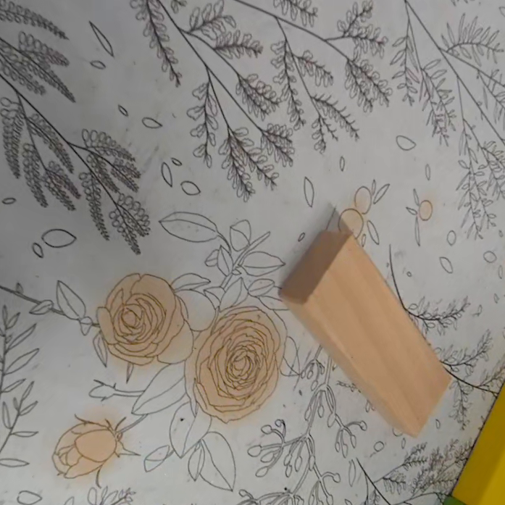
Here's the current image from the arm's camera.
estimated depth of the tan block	17.7 centimetres
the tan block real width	3.3 centimetres
